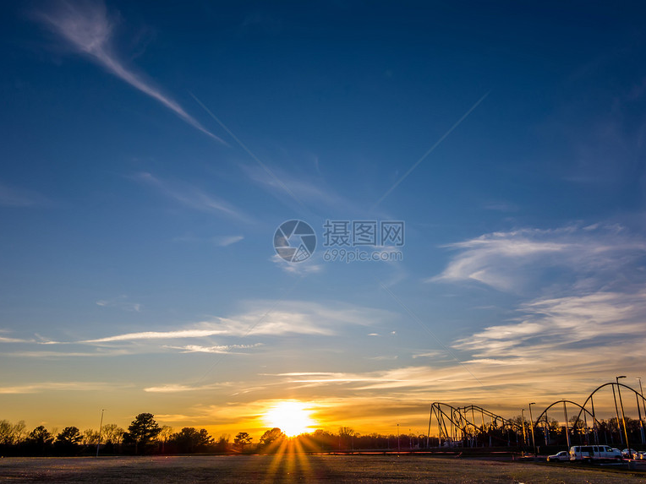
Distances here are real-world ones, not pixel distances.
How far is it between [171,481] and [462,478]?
76.4 ft

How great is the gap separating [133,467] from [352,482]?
3761 cm

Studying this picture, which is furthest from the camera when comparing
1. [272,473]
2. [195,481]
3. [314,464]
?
[314,464]

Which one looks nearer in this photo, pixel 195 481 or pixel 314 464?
pixel 195 481

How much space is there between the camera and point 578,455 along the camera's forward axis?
73123mm

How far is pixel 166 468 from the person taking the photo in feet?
191

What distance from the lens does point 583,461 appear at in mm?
70890

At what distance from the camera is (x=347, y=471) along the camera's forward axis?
48988 millimetres

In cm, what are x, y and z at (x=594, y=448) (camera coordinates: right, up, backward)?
(4180, -3160, -7291)

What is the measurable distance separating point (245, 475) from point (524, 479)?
79.3ft

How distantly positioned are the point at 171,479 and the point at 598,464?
56.9 metres

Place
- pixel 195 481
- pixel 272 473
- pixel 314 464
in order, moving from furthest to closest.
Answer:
pixel 314 464
pixel 272 473
pixel 195 481

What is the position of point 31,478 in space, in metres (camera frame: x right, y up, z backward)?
(-22.51, -18.21, -38.22)

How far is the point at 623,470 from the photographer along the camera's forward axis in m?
52.0

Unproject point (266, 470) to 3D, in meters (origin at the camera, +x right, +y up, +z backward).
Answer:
(-5.95, -24.14, -51.72)

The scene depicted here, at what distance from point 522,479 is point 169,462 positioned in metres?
60.4

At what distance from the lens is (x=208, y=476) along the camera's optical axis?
4192 centimetres

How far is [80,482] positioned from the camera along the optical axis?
34.7 m

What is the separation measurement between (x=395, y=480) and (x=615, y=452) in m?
55.3

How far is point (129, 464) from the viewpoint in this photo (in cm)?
7332

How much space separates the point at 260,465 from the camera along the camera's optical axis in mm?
62932
